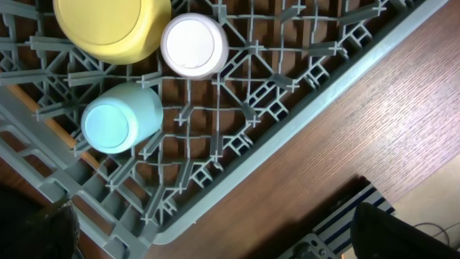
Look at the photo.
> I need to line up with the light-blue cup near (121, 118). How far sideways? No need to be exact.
Roughly 4 in to the left.
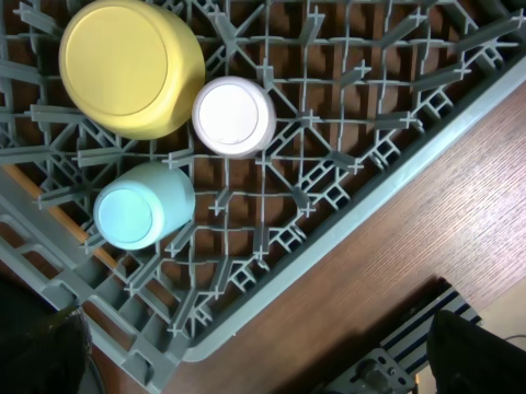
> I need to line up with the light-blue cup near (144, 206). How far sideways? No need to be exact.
Roughly 4 in to the left.
